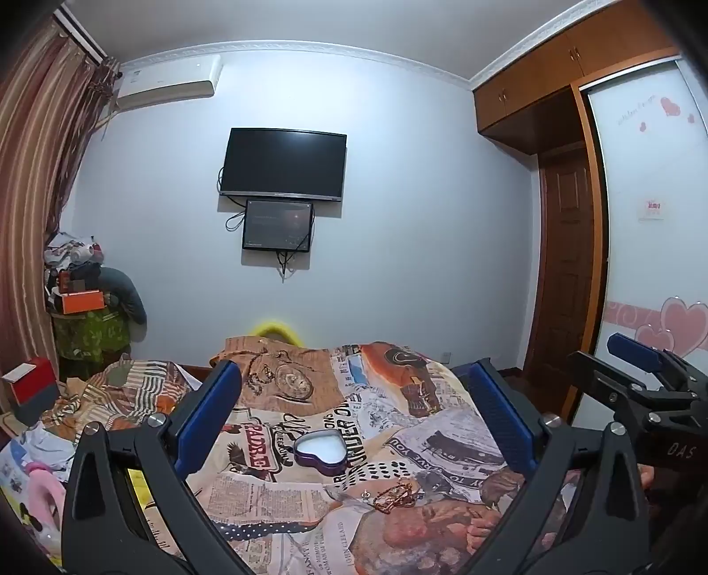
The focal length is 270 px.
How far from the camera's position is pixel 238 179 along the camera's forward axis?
4.589 feet

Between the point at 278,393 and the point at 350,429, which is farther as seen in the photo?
the point at 278,393

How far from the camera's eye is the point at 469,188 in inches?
71.33

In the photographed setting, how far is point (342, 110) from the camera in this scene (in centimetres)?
154.6

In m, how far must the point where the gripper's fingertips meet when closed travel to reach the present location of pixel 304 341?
1.601

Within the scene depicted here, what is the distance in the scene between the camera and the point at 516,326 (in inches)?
81.45

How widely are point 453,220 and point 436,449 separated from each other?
1665 mm

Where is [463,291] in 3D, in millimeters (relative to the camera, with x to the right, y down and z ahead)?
(796, 50, 1890)

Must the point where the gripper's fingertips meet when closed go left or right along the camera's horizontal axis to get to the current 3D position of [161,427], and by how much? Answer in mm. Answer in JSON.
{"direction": "left", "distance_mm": 59}

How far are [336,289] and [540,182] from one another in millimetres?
1980

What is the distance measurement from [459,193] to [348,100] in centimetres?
103.3

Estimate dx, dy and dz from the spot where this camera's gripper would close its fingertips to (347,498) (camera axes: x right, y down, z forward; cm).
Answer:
(-1.1, 27.0, 16.9)

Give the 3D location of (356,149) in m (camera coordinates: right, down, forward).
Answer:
(0.008, -0.876, 1.601)

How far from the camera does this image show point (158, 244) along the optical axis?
1381mm

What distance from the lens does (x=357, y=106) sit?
1.564 m

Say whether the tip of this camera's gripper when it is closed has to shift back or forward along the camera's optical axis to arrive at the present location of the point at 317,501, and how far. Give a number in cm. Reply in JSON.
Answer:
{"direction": "forward", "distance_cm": 18.9}

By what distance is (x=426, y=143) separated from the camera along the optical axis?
1.701 meters

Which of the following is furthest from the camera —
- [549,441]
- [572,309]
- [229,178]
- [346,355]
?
[572,309]

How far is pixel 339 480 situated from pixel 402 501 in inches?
5.27

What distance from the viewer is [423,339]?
6.084 ft

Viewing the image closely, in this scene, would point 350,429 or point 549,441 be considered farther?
point 350,429

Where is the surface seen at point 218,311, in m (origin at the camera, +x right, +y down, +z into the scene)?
(-0.842, 0.162, 1.525)

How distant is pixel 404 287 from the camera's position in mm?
1777

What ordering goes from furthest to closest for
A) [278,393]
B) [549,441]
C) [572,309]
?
[572,309] > [278,393] > [549,441]

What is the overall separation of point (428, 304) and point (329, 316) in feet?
2.242

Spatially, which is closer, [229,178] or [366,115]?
[229,178]

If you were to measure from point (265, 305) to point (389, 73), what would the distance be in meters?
1.894
